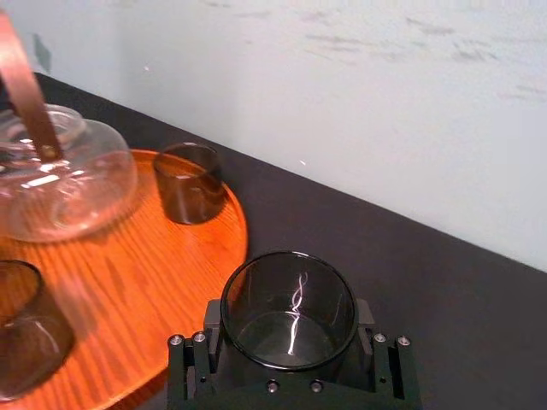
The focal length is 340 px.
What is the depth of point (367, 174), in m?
0.38
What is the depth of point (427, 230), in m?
0.35
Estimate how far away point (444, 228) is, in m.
0.36
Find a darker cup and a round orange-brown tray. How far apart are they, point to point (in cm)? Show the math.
Darker cup: pixel (186, 168), depth ≈ 36.0 cm
Round orange-brown tray: pixel (133, 284), depth ≈ 28.0 cm
Difference in the image plane ≈ 10.9 cm
Depth difference = 36.0 - 28.0 = 8.0 cm
Distance = √(difference in the image plane² + depth difference²) = √(10.9² + 8.0²) = 13.5 cm
